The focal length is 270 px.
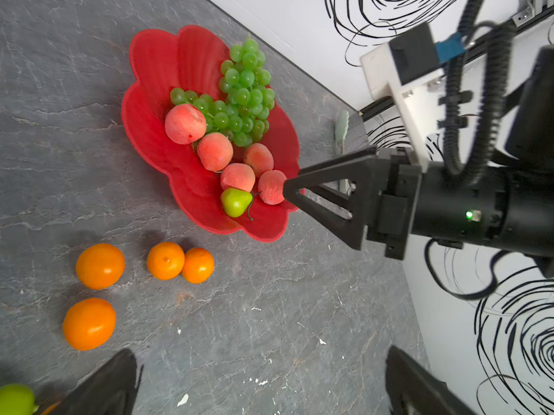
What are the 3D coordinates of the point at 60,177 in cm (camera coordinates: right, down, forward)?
(-18.0, -2.3, 21.2)

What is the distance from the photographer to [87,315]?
17.9 centimetres

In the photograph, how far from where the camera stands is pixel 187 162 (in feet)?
1.01

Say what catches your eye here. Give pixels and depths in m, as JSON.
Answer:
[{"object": "red scalloped fruit bowl", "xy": [168, 59], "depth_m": 0.294}]

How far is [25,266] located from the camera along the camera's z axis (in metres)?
0.18

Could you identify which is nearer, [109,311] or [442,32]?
[109,311]

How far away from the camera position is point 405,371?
8.4 centimetres

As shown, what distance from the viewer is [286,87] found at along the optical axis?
21.42 inches

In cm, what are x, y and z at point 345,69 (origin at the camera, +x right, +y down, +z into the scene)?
(17.4, -33.4, 70.1)

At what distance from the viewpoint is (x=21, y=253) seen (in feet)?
0.59

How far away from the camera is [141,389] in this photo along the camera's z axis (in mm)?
213

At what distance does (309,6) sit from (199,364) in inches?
23.55

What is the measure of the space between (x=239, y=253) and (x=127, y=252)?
0.430ft

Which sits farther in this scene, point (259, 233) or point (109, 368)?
point (259, 233)

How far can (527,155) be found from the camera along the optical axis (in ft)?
0.57

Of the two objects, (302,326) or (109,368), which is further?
(302,326)

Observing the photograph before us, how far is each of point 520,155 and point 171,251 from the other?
26.4 centimetres

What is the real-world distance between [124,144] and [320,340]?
35.0 cm
